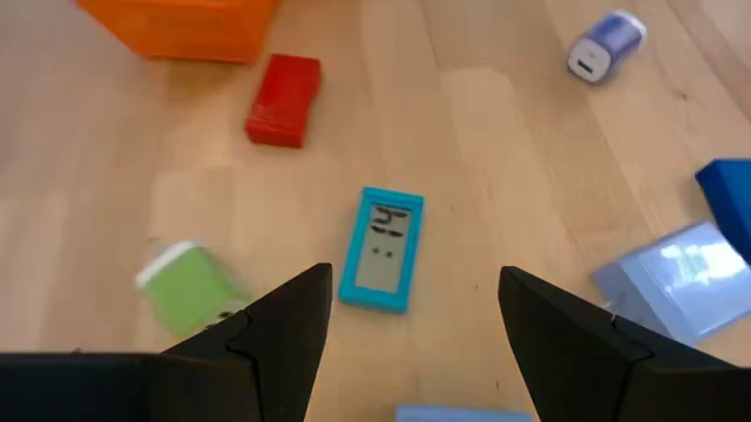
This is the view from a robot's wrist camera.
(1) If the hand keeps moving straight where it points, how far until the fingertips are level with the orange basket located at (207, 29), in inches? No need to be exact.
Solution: Looks like 7 in.
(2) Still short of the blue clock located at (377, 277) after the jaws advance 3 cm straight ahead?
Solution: yes
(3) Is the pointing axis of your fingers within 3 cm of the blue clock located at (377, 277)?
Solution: no
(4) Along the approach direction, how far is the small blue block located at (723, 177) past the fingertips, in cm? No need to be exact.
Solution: Around 11 cm to go.
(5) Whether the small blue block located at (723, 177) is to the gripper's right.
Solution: yes
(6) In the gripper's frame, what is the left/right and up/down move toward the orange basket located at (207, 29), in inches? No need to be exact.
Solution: You'd move 5 in left and 3 in up.
